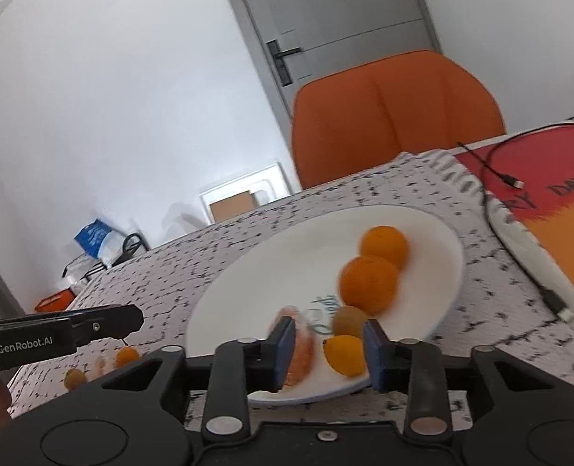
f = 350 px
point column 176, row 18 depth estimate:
1.46 m
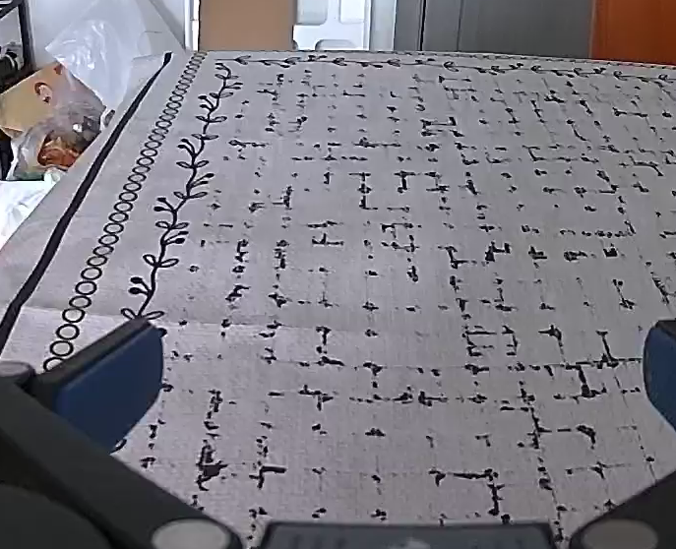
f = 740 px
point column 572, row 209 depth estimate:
0.42 m
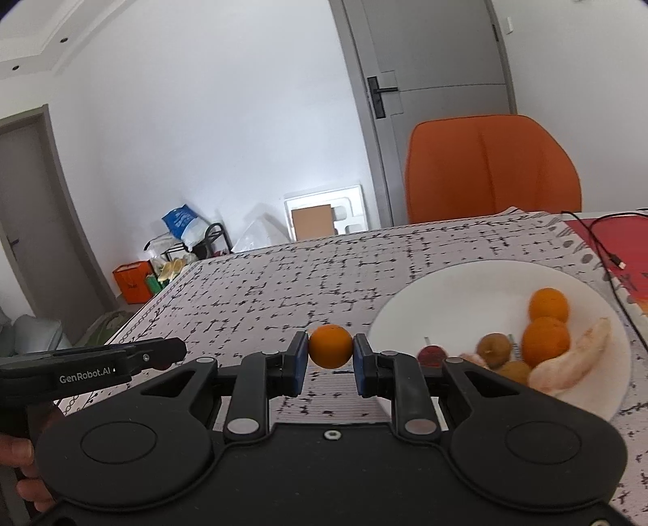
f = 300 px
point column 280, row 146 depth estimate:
1.64 m
